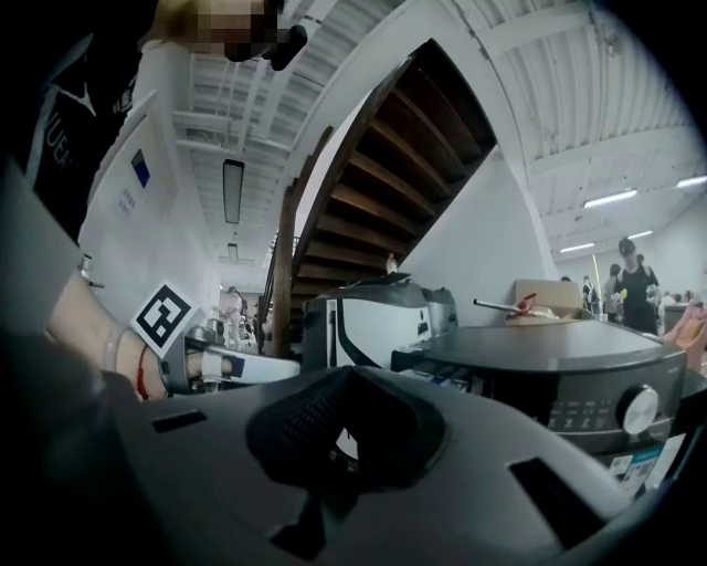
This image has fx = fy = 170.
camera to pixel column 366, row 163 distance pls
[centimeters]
107.5 centimeters from the camera.
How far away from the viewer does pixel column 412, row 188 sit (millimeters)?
It's 1453 millimeters away.
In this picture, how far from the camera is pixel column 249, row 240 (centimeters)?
It's about 341.4 centimeters away.
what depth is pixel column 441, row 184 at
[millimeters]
1397 millimeters.
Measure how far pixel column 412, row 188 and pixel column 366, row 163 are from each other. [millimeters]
~613 millimeters
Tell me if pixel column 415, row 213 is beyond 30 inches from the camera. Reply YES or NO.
YES.
